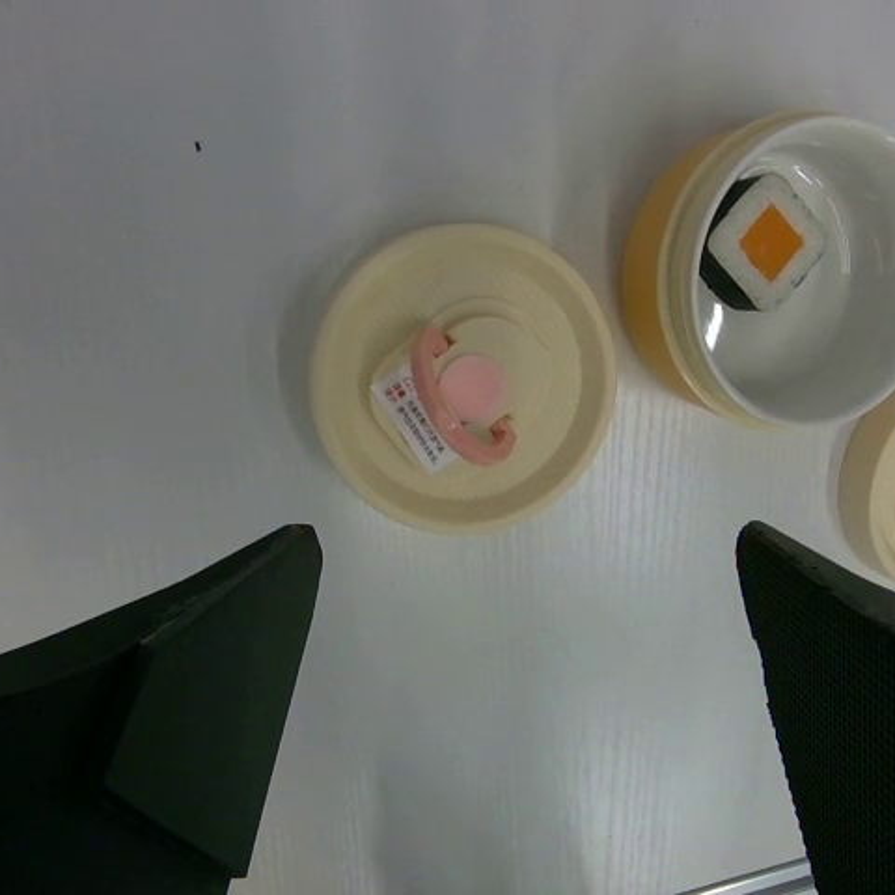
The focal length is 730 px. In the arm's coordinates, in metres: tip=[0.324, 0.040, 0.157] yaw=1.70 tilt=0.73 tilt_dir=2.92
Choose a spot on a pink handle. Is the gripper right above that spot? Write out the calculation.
Pink handle: at (429, 345)
Where the gripper would land: (427, 439)
Gap right in the picture ≈ 0.000 m
Gap up in the picture ≈ 0.034 m
Picture right, in the arm's axes = (cos(yaw), sin(yaw)) = (cos(1.70), sin(1.70)) = (-0.129, 0.992)
Picture up, in the arm's axes = (-sin(yaw), cos(yaw)) = (-0.992, -0.129)
Move = gap right × picture right + gap up × picture up = 0.000 × (-0.129, 0.992) + 0.034 × (-0.992, -0.129) = (-0.034, -0.004) m
Goal = tip + move = (0.324, 0.040) + (-0.034, -0.004) = (0.290, 0.036) m
Length of the move = √((-0.034)² + (-0.004)²) = 0.034 m
Lined up (within 0.02 m)? 0.034 ≥ 0.02, so no
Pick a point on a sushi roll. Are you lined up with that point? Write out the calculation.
Sushi roll: at (765, 241)
Where the gripper would land: (427, 439)
Gap right in the picture ≈ 0.125 m
Gap up in the picture ≈ 0.069 m
Picture right, in the arm's axes = (cos(yaw), sin(yaw)) = (cos(1.70), sin(1.70)) = (-0.129, 0.992)
Picture up, in the arm's axes = (-sin(yaw), cos(yaw)) = (-0.992, -0.129)
Move = gap right × picture right + gap up × picture up = 0.125 × (-0.129, 0.992) + 0.069 × (-0.992, -0.129) = (-0.085, 0.115) m
Goal = tip + move = (0.324, 0.040) + (-0.085, 0.115) = (0.239, 0.155) m
Length of the move = √((-0.085)² + 0.115²) = 0.143 m
Lined up (within 0.02 m)? 0.143 ≥ 0.02, so no
